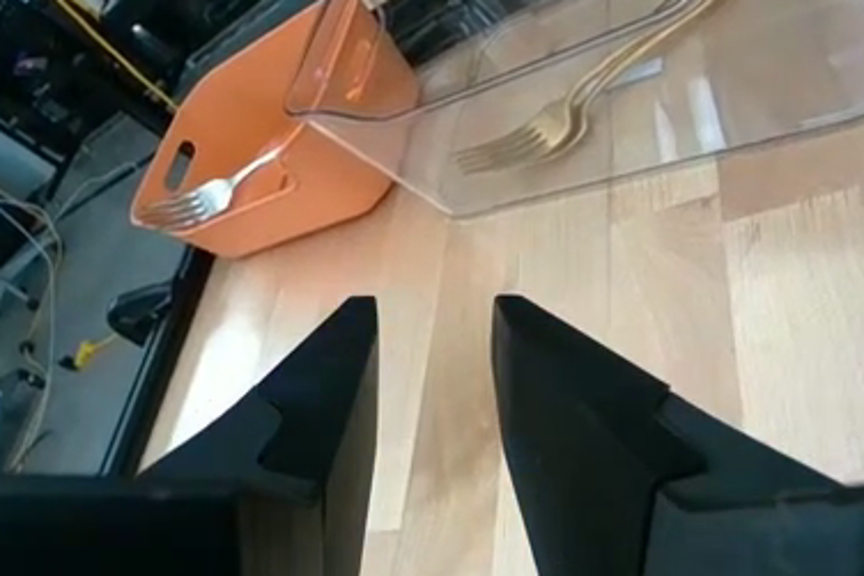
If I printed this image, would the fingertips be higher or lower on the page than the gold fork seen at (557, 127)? Lower
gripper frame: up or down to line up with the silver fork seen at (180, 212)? Down
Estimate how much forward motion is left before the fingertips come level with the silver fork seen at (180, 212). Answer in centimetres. 39.5 cm
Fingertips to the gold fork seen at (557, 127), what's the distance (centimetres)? 23.7 cm
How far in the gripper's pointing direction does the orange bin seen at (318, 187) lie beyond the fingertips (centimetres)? 31.3 cm
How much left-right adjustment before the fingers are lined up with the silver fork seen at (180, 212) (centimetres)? 14.1 cm left
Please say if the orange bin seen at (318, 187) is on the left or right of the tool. Left
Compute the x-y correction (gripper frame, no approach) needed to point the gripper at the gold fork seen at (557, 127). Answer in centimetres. 7.5 cm right / 2.9 cm down
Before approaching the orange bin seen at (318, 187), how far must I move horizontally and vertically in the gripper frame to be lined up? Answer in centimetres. 3.7 cm left / 8.8 cm down
